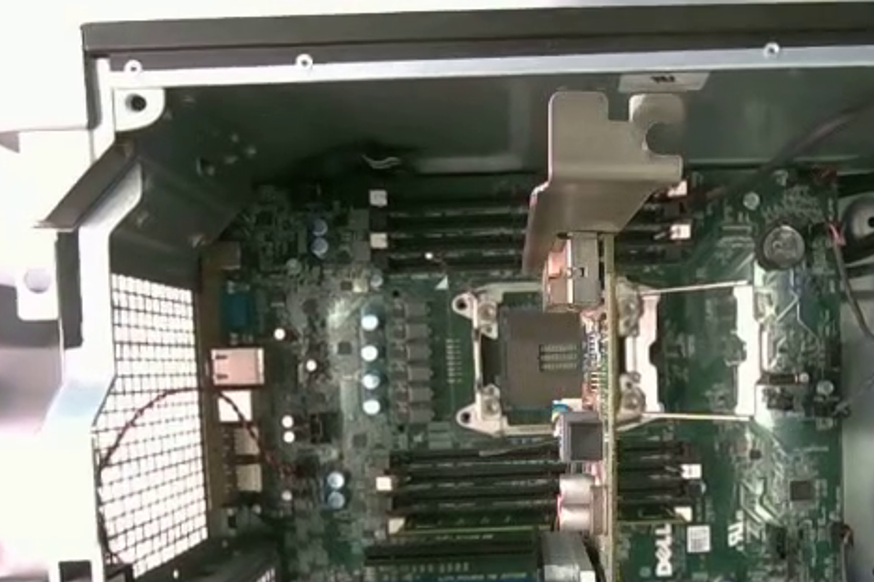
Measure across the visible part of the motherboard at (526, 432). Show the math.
Physical size ≈ 30.1 cm
Opposite edges: (228, 431), (838, 434)
Apparent size = √((838 - 228)² + (434 - 431)²) = 610 px
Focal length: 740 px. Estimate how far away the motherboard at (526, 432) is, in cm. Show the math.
Distance from the camera = focal length × physical size / apparent size = 740 × 30.1 / 610 = 36.5 cm
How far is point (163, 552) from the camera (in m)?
0.29
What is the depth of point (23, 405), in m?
0.38
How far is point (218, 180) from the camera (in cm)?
28.8
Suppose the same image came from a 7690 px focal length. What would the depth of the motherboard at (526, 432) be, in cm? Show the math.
Distance from the camera = focal length × physical size / apparent size = 7690 × 30.1 / 610 = 379.5 cm
